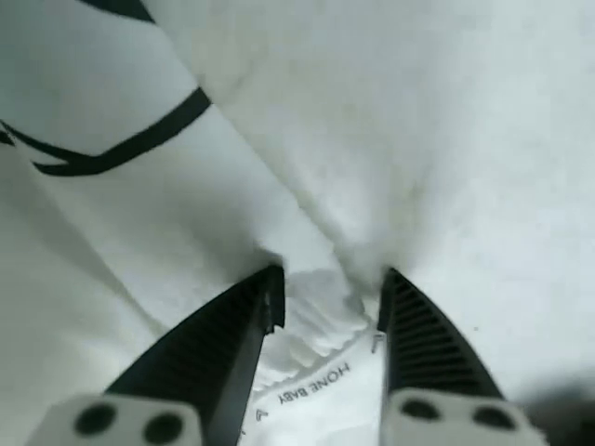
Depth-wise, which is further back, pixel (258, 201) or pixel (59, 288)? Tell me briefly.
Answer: For pixel (258, 201) versus pixel (59, 288), the deeper object is pixel (59, 288).
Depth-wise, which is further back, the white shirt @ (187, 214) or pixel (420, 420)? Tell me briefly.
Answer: For the white shirt @ (187, 214) versus pixel (420, 420), the deeper object is the white shirt @ (187, 214).
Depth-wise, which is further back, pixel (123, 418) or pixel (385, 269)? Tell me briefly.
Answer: For pixel (123, 418) versus pixel (385, 269), the deeper object is pixel (385, 269).
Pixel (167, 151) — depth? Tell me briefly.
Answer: The estimated depth of pixel (167, 151) from the camera is 10.9 centimetres.
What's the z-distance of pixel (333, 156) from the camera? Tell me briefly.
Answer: The camera is separated from pixel (333, 156) by 10.4 centimetres.
